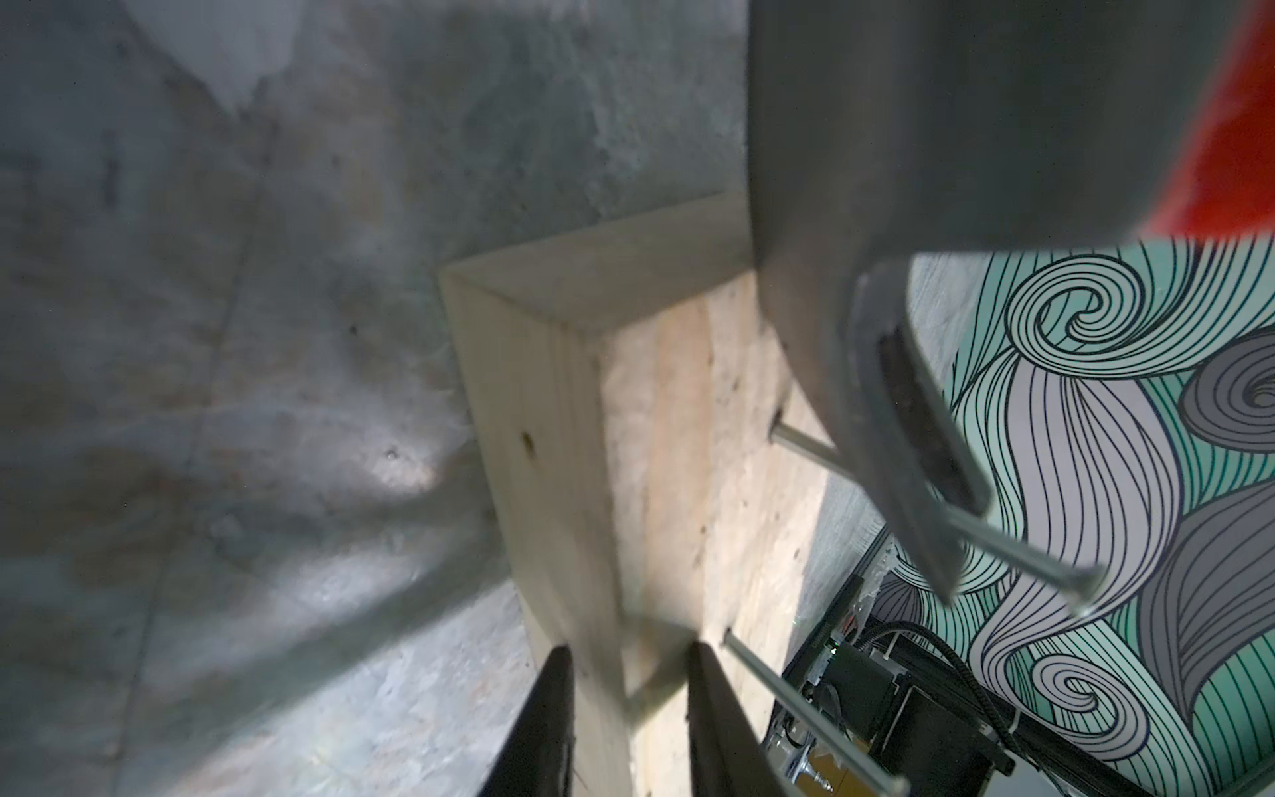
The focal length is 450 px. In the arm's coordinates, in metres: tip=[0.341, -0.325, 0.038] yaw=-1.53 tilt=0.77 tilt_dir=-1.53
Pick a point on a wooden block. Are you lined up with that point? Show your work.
Wooden block: at (697, 493)
Spot straight below the gripper: (629, 660)
Error right in the image ≈ 0.005 m
Error up in the image ≈ 0.044 m
Image right, in the arm's axes = (cos(yaw), sin(yaw)) = (cos(-1.53), sin(-1.53)) = (0.041, -0.999)
Image up, in the arm's axes = (-sin(yaw), cos(yaw)) = (0.999, 0.041)
Move = error right × image right + error up × image up = 0.005 × (0.041, -0.999) + 0.044 × (0.999, 0.041) = (0.044, -0.003) m
Target = tip + move = (0.341, -0.325) + (0.044, -0.003) = (0.385, -0.328) m
Distance to move = √(0.044² + (-0.003)²) = 0.044 m
Lined up (within 0.02 m)? 0.044 ≥ 0.02, so no
